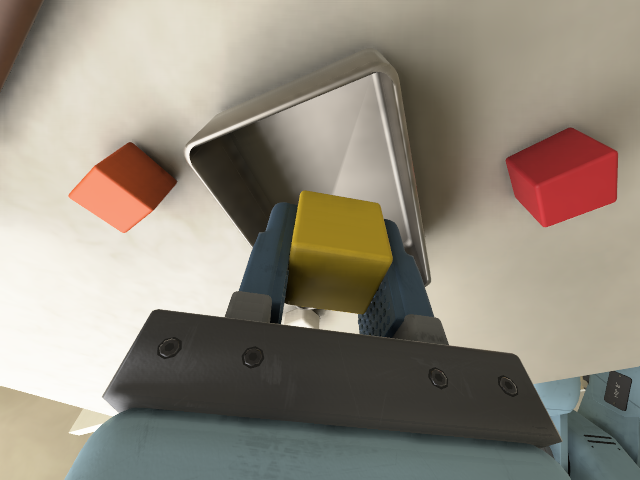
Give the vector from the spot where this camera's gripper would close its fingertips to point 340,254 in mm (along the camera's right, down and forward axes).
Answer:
(2, 4, -43)

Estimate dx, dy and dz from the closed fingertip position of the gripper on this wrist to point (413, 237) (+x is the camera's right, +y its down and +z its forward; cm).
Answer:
(6.4, -0.3, 6.5)

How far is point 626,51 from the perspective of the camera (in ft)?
0.421

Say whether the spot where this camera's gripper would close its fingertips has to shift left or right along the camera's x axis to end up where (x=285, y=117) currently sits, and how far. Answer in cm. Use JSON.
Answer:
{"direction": "left", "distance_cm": 2.4}

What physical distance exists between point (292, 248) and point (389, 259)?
0.107 feet

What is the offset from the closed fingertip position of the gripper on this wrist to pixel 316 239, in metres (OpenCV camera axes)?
(-0.006, -0.001, -0.042)

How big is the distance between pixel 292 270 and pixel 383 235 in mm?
35

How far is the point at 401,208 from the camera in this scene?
0.190 metres

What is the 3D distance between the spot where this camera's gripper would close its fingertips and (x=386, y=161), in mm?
71

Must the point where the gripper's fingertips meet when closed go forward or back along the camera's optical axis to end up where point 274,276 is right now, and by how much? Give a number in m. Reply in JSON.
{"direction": "back", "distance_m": 0.047}

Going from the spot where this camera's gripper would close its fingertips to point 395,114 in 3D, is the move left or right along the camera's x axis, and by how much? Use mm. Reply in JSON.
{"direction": "right", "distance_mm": 28}

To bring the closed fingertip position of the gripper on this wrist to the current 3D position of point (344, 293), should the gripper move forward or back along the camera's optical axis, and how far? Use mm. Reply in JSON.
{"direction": "back", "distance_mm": 29}

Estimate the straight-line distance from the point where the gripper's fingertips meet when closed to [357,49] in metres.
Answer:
0.096

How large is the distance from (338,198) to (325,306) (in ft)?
0.147

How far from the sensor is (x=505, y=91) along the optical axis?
141 millimetres

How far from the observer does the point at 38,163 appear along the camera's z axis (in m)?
0.179

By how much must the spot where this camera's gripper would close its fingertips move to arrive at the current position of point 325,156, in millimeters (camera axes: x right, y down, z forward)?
(-1, -53, 35)

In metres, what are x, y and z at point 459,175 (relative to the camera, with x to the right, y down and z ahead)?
(0.091, -0.042, 0.175)

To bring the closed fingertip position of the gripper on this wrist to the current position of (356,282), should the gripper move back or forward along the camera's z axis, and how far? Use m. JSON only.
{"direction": "back", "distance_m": 0.034}

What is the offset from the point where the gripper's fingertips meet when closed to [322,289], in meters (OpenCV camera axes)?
(-0.004, 0.018, -0.030)
